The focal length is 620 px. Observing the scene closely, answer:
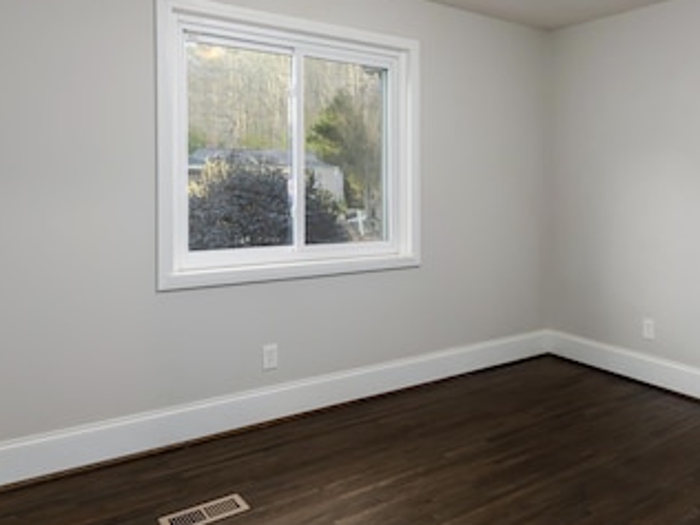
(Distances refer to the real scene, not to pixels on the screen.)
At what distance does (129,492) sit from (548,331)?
3011 millimetres

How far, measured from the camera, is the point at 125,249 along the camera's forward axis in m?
3.27

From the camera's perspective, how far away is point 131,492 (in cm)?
299

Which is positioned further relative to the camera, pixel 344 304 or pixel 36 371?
pixel 344 304

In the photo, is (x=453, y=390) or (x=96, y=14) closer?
(x=96, y=14)

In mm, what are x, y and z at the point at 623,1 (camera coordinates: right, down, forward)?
(1765, -1703, 3611)

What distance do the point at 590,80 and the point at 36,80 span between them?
3313mm

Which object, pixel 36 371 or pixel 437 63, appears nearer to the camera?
pixel 36 371

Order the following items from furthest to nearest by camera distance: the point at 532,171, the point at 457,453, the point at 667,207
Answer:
the point at 532,171 > the point at 667,207 > the point at 457,453

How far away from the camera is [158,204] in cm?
331

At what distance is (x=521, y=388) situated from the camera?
3959 mm

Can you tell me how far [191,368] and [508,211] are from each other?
2354 mm

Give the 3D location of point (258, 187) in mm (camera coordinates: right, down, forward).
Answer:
(-481, -439, 3675)

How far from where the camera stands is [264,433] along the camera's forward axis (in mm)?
3537

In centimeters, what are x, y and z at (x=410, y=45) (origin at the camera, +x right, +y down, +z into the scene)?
(41, -141, 392)

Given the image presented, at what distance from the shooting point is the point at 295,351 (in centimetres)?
373

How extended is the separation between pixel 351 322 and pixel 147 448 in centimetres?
121

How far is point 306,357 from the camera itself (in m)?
3.76

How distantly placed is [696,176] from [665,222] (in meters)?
0.37

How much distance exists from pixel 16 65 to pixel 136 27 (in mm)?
522

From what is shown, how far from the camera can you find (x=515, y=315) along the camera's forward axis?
4.55m

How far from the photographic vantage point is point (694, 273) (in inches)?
139

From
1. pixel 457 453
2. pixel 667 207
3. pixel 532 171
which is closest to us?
pixel 457 453
